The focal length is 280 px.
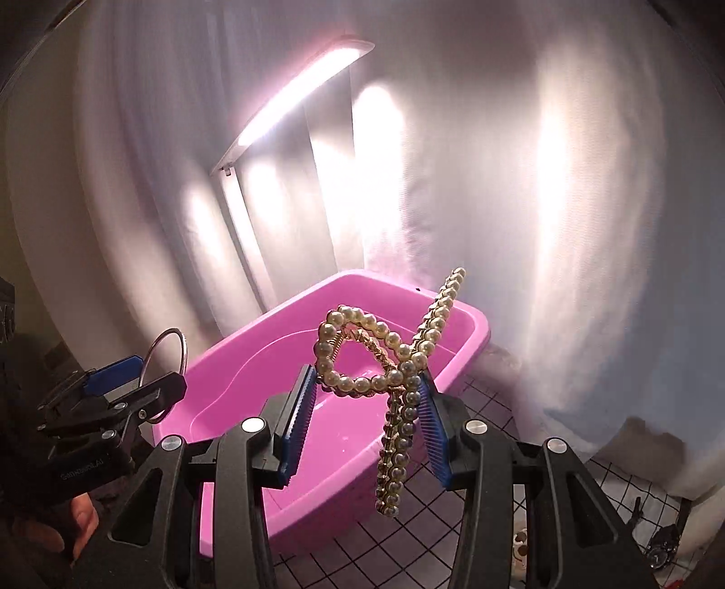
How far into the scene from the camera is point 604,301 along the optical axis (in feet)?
0.494

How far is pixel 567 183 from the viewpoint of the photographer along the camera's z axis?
154 mm

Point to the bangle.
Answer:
(170, 353)

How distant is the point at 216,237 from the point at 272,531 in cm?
42.5

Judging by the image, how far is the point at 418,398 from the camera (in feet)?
0.341

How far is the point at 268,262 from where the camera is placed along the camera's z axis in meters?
0.489

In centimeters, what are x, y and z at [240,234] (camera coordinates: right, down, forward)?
(-21.4, -13.0, 43.7)

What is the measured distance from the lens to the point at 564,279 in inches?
7.39

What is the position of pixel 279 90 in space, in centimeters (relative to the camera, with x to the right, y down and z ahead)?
(-7.3, -18.8, 17.6)

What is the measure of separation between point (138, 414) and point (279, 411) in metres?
0.090

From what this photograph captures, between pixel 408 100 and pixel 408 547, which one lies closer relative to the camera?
pixel 408 100

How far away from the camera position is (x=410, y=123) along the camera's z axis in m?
0.227

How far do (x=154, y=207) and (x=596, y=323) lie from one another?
0.624 meters

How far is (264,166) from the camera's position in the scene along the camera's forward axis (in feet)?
1.321

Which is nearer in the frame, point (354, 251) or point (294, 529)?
point (294, 529)

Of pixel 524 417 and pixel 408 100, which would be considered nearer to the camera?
pixel 408 100

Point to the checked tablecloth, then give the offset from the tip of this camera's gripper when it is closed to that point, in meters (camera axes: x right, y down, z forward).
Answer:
(432,532), offset (0.081, 0.233, 0.122)

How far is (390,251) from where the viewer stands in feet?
1.136

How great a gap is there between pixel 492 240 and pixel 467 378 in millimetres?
245
